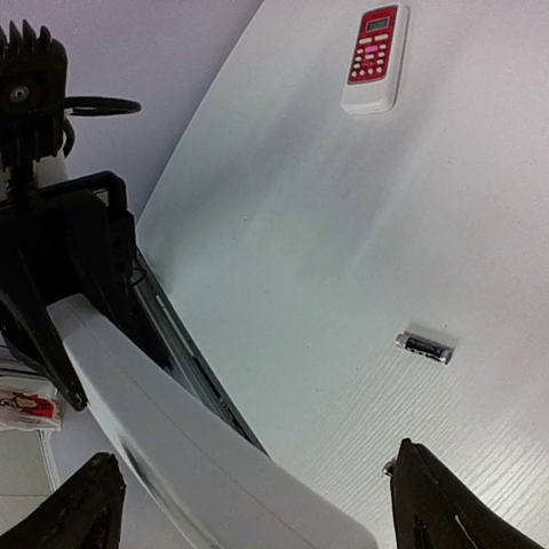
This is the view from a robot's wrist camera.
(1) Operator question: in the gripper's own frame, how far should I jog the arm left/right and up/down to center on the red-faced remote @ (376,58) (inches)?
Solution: right by 4.6 inches; up by 5.0 inches
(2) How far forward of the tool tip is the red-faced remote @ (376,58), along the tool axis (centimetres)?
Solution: ~31.8 centimetres
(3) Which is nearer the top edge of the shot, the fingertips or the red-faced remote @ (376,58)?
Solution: the red-faced remote @ (376,58)
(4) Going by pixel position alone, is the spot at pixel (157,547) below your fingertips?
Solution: yes
